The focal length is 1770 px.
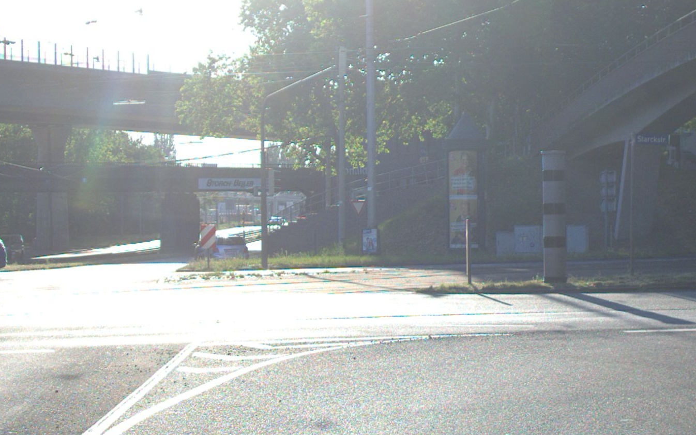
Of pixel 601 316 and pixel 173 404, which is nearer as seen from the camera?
pixel 173 404

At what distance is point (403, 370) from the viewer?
17001 millimetres

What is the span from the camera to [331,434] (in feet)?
39.7

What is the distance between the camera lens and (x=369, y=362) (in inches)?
706

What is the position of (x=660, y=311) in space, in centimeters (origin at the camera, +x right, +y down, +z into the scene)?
(462, 138, 2611)

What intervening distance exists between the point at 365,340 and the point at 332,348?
1.13 m

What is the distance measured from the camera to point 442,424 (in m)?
12.7

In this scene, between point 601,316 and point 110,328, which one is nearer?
point 110,328

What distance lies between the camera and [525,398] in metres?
14.6

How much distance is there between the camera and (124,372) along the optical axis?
55.5 feet

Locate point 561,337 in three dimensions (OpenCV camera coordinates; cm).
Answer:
(255, 142, 2113)

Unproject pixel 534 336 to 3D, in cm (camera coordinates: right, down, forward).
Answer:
(222, 141, 2101)

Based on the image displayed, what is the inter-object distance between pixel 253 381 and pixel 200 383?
49 centimetres

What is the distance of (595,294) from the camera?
30.3 m

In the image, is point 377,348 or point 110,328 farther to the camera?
point 110,328

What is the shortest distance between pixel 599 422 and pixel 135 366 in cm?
599

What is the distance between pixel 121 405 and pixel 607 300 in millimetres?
15731

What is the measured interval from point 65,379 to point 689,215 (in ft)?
196

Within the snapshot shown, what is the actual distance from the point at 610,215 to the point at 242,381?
60.7m

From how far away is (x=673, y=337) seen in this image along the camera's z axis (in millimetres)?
20994

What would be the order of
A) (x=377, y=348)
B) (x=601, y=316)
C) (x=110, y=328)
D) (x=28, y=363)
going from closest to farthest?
(x=28, y=363)
(x=377, y=348)
(x=110, y=328)
(x=601, y=316)

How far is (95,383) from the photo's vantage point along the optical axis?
52.2 feet

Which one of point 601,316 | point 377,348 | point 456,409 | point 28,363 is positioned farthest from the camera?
point 601,316
